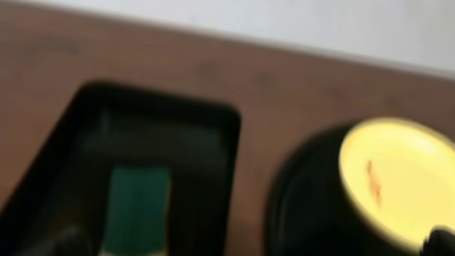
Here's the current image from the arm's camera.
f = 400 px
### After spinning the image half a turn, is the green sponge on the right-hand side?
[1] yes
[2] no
[1]

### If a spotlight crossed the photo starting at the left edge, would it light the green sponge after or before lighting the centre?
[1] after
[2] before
[2]

